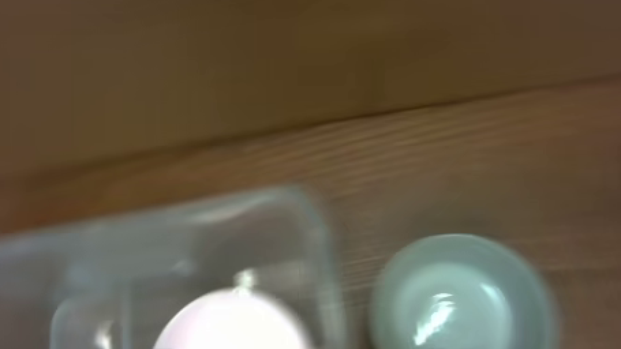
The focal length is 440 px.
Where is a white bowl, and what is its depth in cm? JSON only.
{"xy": [463, 300], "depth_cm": 35.1}
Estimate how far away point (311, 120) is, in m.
0.41
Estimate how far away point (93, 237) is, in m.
0.27
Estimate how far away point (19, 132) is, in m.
0.37
